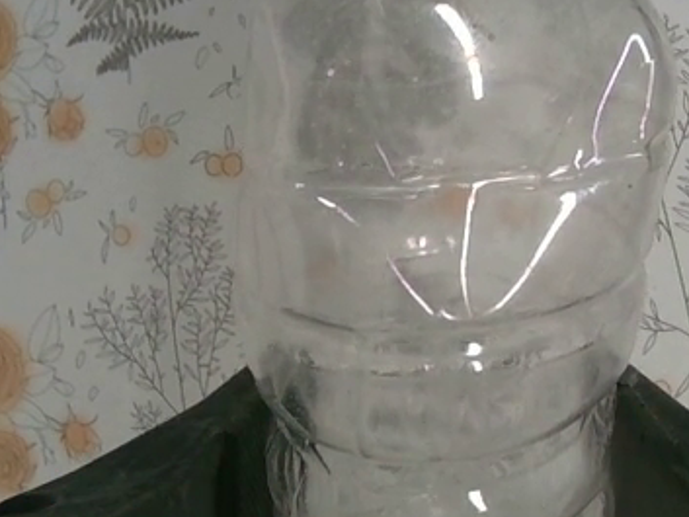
Query: Could you tell me how far apart the spot at <233, 453> and the spot at <90, 12> really are?
Result: roughly 0.300 m
Query: Estimate depth: the spot at <194, 106>.
Result: roughly 0.337 m
Query: How far away from the viewer does the spot at <250, 492> sit?
Result: roughly 0.107 m
